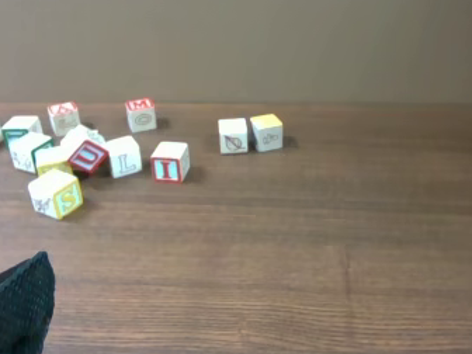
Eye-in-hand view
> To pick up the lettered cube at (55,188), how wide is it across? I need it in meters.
Approximately 0.046 meters
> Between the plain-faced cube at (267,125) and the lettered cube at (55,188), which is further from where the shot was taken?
The plain-faced cube
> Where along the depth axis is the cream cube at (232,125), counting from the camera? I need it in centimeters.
Approximately 50.6 centimeters
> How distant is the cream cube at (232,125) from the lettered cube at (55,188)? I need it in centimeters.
Approximately 18.9 centimeters
